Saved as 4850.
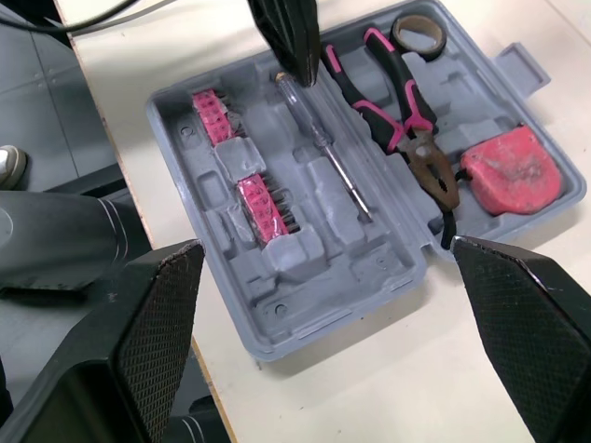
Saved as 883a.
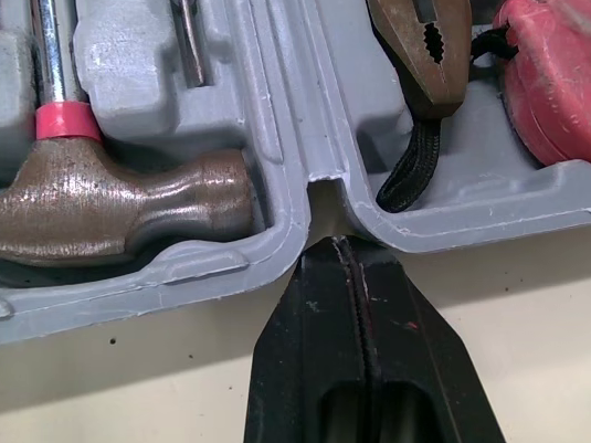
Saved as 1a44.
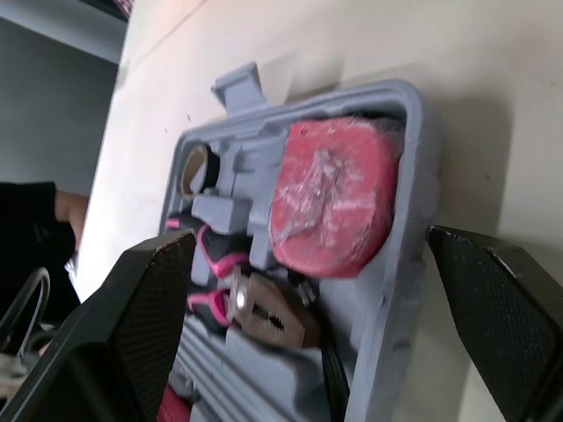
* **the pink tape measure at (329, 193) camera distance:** 11.6 cm
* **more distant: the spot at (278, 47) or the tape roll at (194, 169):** the tape roll at (194, 169)
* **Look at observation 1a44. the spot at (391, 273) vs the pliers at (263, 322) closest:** the spot at (391, 273)
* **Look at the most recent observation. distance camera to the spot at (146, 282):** 6.7 cm
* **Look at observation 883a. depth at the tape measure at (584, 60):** 10.1 cm
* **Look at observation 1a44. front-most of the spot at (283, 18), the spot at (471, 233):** the spot at (471, 233)
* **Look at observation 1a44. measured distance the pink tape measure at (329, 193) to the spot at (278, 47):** 12.3 cm
